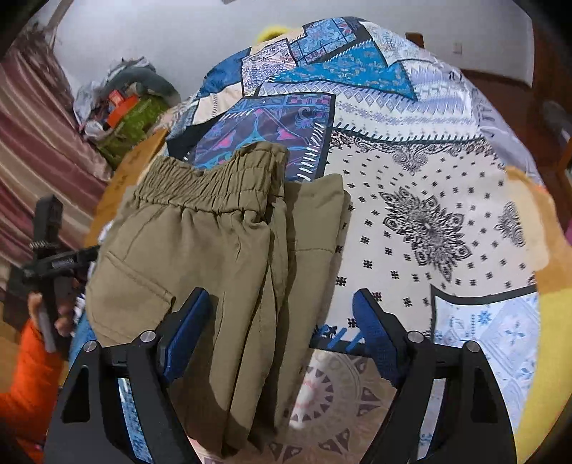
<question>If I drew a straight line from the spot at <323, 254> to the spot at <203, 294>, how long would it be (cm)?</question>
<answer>6.8 cm</answer>
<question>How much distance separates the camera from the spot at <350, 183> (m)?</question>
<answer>0.190 m</answer>
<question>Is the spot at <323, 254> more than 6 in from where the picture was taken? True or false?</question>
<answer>false</answer>
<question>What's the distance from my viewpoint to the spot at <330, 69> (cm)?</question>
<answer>30.9 cm</answer>
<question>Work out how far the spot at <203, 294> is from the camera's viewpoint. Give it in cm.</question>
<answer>9.9 cm</answer>
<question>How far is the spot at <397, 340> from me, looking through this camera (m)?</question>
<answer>0.065 m</answer>
